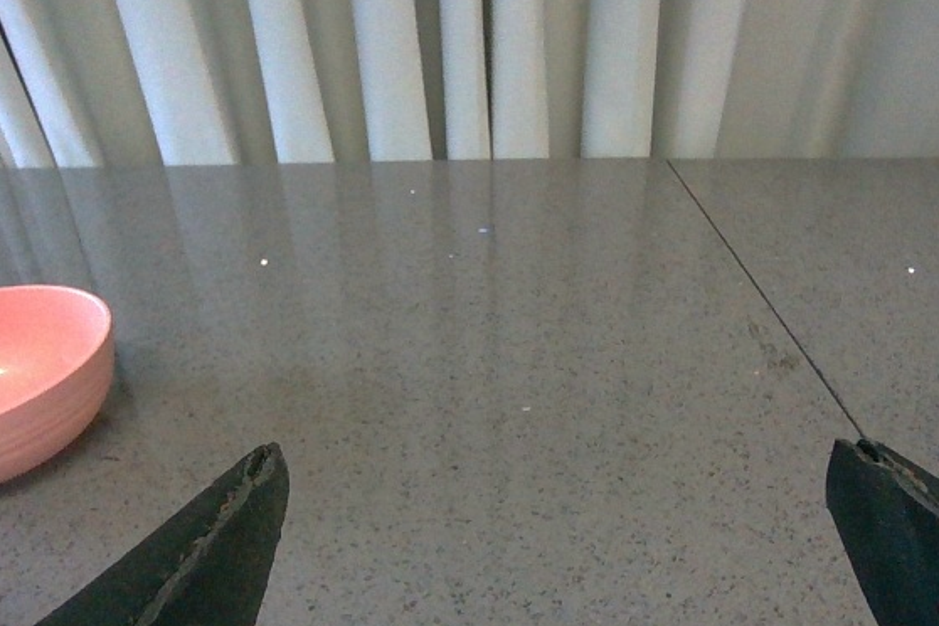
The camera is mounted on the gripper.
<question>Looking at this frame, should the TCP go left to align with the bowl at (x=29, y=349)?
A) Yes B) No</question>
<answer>A</answer>
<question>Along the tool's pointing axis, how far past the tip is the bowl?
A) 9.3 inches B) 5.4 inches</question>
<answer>A</answer>
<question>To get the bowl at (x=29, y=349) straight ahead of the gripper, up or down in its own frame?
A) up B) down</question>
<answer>B</answer>
